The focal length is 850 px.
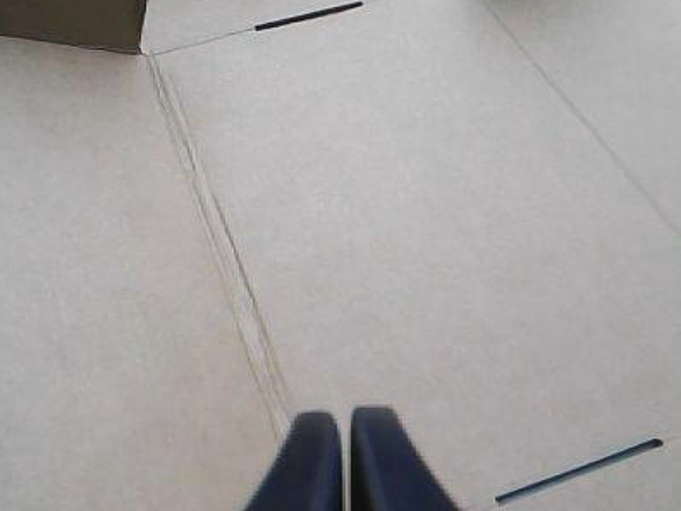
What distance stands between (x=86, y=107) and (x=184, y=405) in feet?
0.59

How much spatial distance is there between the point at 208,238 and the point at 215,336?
0.05 metres

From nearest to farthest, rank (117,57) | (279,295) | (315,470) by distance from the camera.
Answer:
(315,470) → (279,295) → (117,57)

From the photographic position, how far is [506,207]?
35.8 centimetres

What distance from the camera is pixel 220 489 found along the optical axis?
27.7 centimetres

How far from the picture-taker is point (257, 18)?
454 millimetres

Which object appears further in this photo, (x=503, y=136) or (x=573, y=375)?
(x=503, y=136)

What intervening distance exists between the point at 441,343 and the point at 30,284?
160 mm

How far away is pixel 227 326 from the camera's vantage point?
322 mm

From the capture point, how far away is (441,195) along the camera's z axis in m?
0.36

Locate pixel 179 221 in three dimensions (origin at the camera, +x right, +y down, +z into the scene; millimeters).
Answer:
(-68, -15, 358)

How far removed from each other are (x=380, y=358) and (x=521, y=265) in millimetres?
71

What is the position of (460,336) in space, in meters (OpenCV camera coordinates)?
(0.044, 0.030, 0.316)

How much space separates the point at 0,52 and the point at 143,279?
0.588 feet

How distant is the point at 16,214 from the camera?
35.7 centimetres

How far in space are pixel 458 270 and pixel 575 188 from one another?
69 mm

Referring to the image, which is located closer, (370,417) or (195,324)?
(370,417)

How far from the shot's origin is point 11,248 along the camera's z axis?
13.52 inches

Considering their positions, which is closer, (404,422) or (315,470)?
(315,470)

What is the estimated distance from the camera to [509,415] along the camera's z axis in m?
0.29

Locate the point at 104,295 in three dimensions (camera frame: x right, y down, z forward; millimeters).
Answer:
(-92, 15, 330)

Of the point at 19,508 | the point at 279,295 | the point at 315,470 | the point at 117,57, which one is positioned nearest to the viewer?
the point at 315,470

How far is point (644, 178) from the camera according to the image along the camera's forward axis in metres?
0.37
